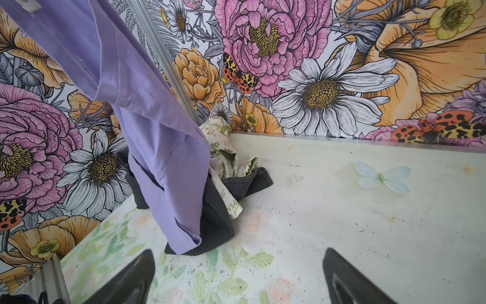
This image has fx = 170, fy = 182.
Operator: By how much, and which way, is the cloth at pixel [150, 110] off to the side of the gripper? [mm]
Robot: Left 119 millimetres
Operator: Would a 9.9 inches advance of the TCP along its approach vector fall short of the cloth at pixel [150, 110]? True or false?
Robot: False
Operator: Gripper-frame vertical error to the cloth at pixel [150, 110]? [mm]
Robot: Up 40 millimetres
